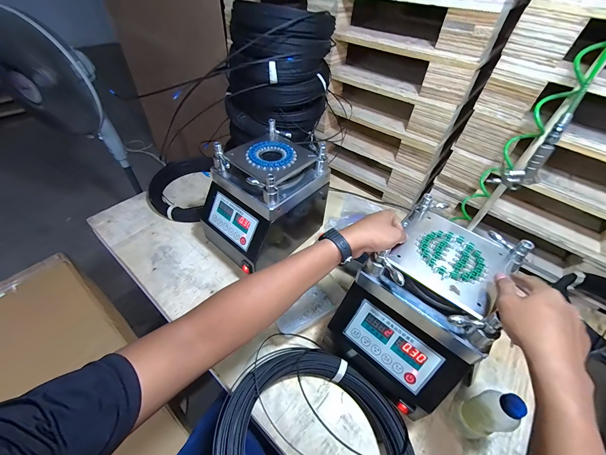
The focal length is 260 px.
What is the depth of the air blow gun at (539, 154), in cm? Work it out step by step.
Endpoints: (489, 183), (572, 113)
Actual span ≈ 23.5 cm
Apparent span = √((572 - 489)² + (183 - 113)²) = 109 px
Depth = focal length · actual span / apparent span = 260 · 23.5 / 109 = 56.1 cm
